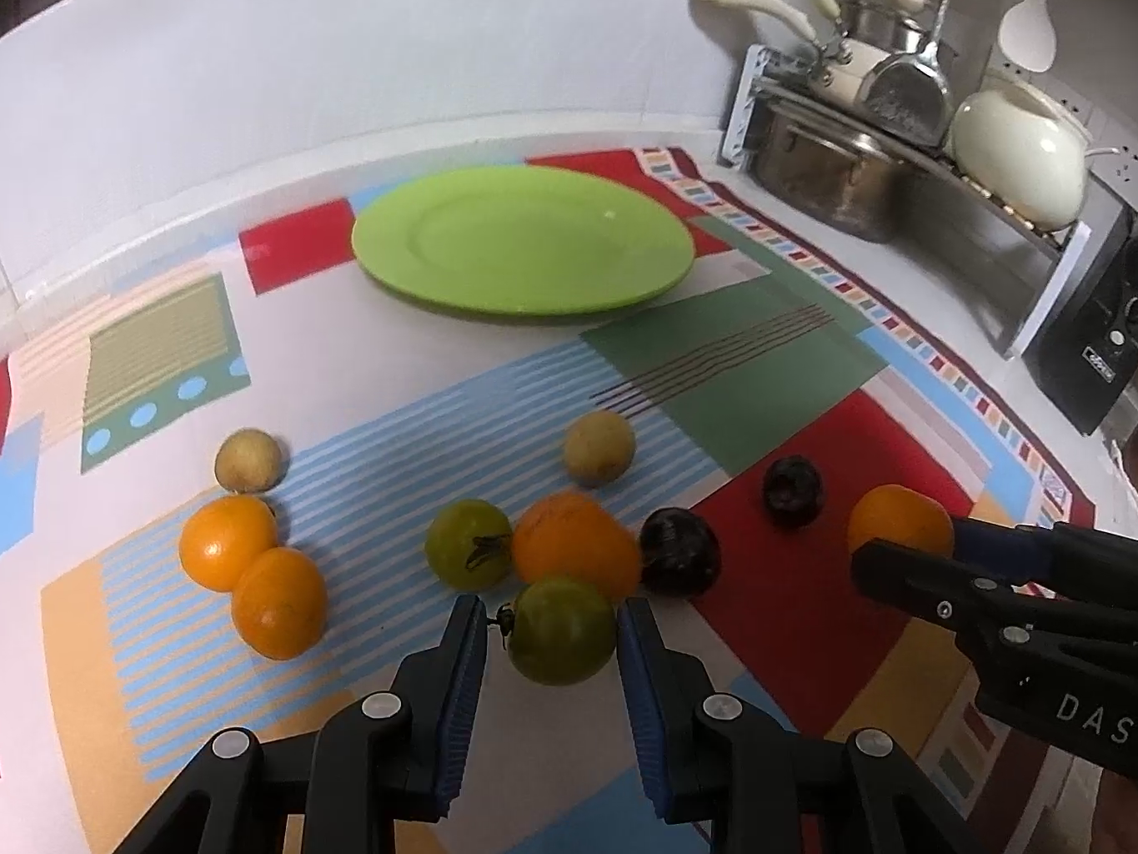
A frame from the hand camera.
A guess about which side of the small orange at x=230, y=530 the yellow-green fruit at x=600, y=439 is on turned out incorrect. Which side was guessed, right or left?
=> left
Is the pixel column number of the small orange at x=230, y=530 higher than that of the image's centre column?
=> no
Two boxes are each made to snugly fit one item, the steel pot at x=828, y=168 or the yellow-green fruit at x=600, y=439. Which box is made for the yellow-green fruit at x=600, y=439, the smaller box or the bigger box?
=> the smaller box
